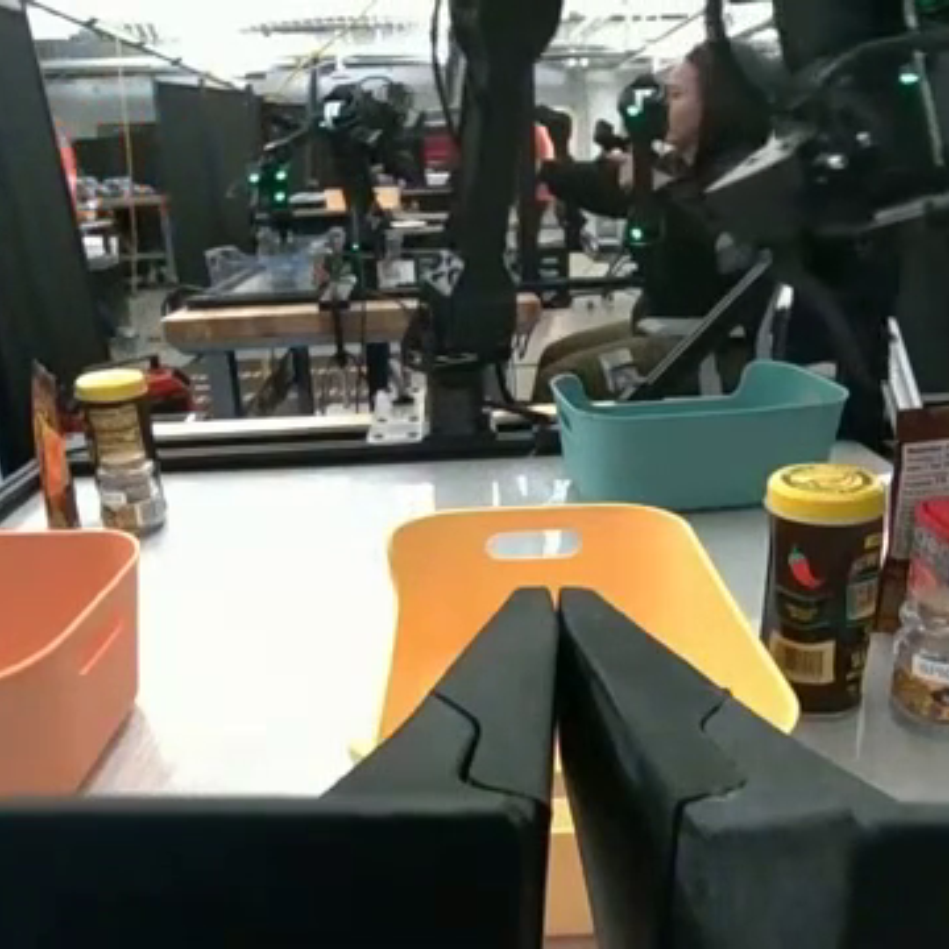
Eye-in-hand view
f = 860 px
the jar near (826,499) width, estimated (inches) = 2
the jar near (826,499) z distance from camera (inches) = 14
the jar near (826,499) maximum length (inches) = 4
